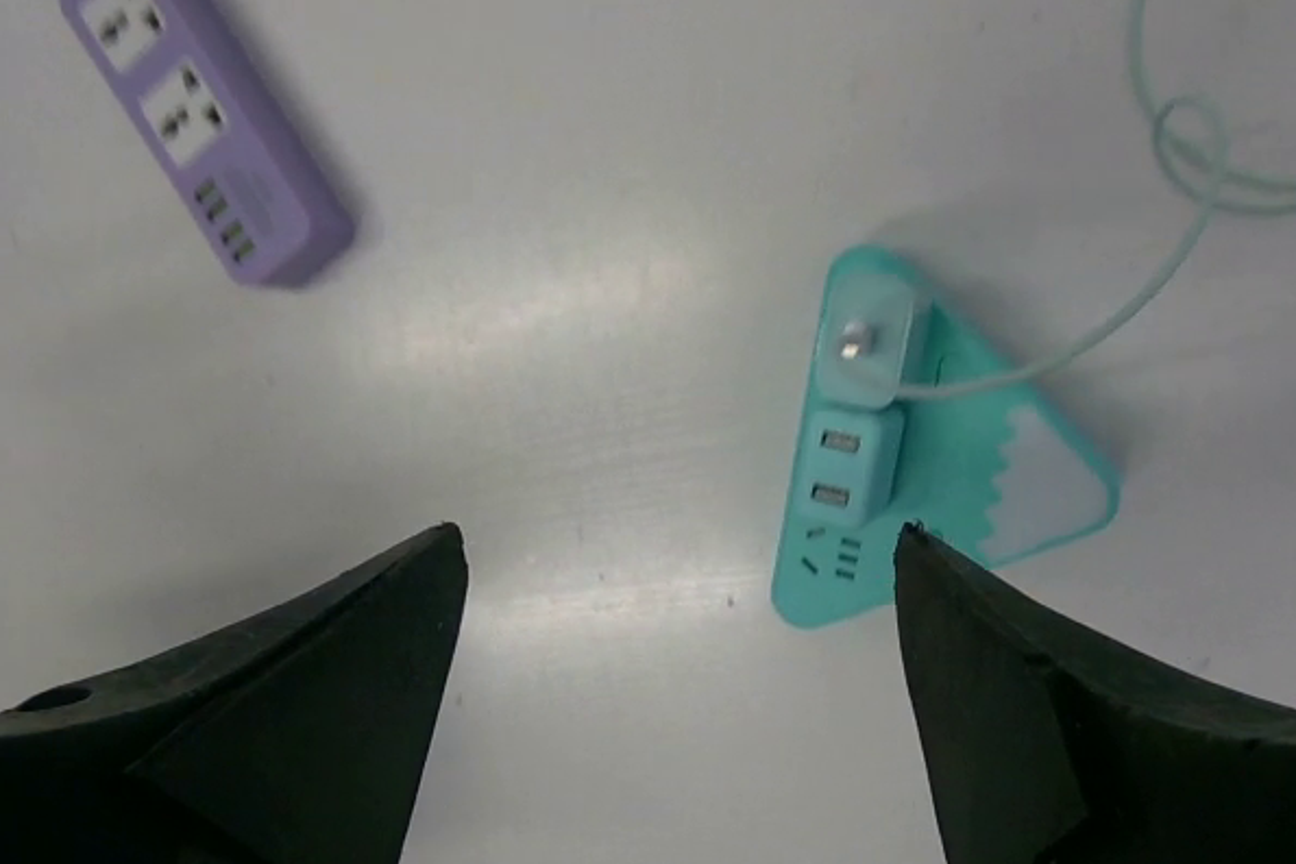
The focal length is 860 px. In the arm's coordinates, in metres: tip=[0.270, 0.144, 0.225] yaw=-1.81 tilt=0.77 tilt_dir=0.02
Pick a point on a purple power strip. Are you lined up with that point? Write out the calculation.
Purple power strip: pixel (275, 220)
Going straight down, the gripper lands at: (796, 442)
Gap right in the image ≈ -0.233 m
Gap up in the image ≈ 0.084 m
Image right, in the arm's axes = (cos(yaw), sin(yaw)) = (cos(-1.81), sin(-1.81)) = (-0.237, -0.972)
Image up, in the arm's axes = (-sin(yaw), cos(yaw)) = (0.972, -0.237)
Move = gap right × image right + gap up × image up = -0.233 × (-0.237, -0.972) + 0.084 × (0.972, -0.237) = (0.137, 0.207) m
New position = tip + move = (0.270, 0.144) + (0.137, 0.207) = (0.407, 0.351) m
Length of the move = √(0.137² + 0.207²) = 0.248 m
Lined up (within 0.02 m)? 0.248 ≥ 0.02, so no
